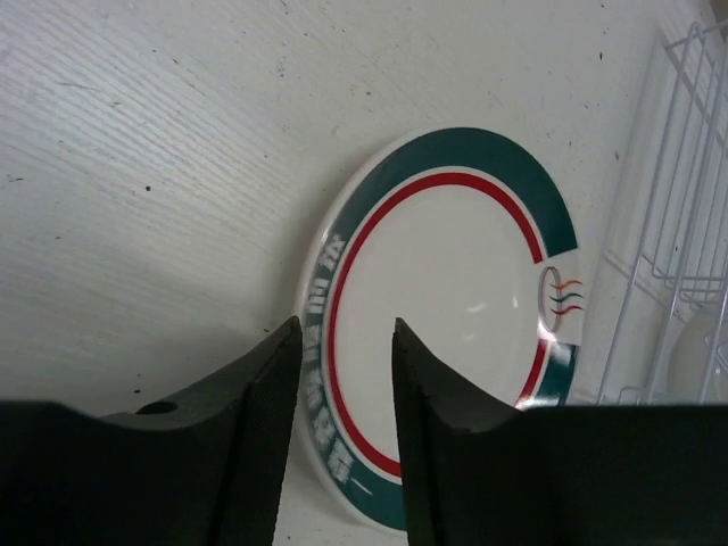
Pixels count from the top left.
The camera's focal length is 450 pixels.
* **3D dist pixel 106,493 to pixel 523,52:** 11.5 in.
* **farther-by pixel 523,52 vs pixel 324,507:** 2.3 in.
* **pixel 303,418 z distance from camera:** 6.6 in.
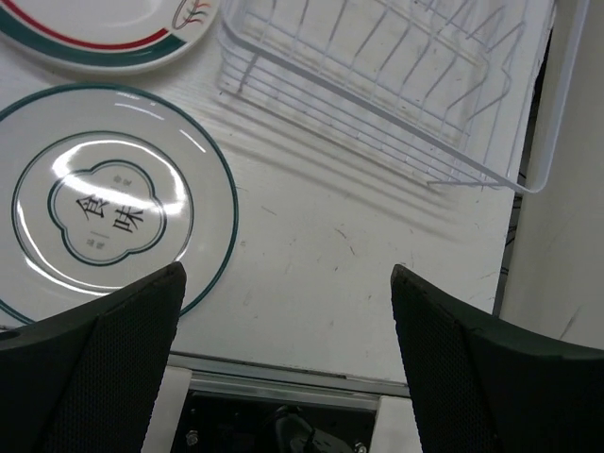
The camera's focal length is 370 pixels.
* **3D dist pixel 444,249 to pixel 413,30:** 10.0 in.
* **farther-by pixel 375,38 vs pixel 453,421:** 12.2 in.
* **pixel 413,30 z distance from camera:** 16.5 in.
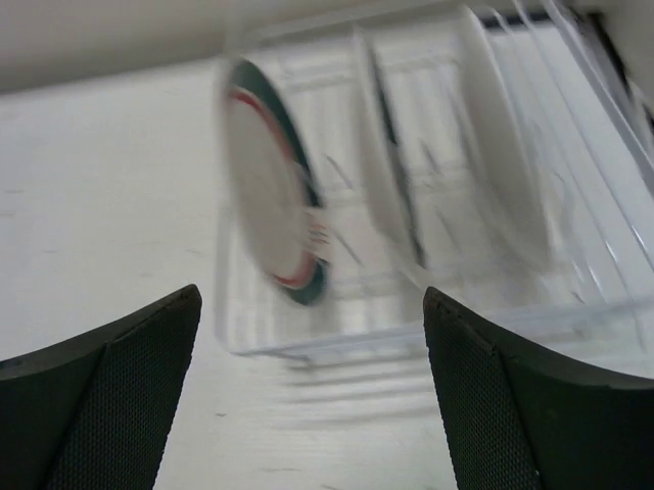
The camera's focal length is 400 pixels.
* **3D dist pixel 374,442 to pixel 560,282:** 8.4 in.
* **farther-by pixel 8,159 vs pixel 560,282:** 9.0 in.
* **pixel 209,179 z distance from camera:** 19.2 in.
